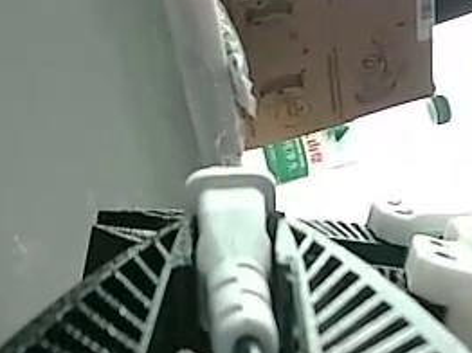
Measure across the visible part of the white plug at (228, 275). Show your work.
Real size ~ 1.1 cm
Opposite edges: (201, 276), (269, 275)
Size in the image = sqrt((269 - 201)**2 + (276 - 275)**2) = 68 px
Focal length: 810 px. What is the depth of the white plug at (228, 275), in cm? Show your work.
Distance = focal length * real size / size in the image = 810 * 1.1 / 68 = 13.1 cm
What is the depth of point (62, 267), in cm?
67.0
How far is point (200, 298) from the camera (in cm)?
12.6
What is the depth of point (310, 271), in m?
0.117
